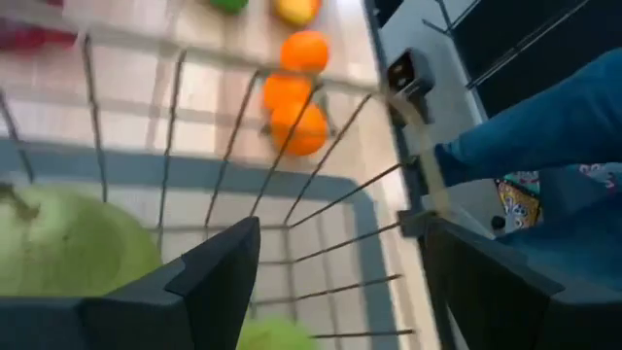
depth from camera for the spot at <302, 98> Measured from the camera, the spot at <302, 98> is 24.7 cm away.
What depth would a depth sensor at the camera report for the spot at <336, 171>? The spot at <336, 171> has a depth from the camera of 28.0 cm.
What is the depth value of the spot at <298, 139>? The depth of the spot at <298, 139> is 23.2 cm.
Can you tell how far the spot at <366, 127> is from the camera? The distance between the lens and the spot at <366, 127> is 32.3 cm.
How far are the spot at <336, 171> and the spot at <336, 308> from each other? The real-world distance between the spot at <336, 171> and the spot at <336, 308> is approximately 11.4 cm.
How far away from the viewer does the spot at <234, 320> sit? The distance between the lens and the spot at <234, 320> is 8.3 cm.
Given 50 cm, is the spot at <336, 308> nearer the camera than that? yes
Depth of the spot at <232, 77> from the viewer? The distance between the lens and the spot at <232, 77> is 27.1 cm.
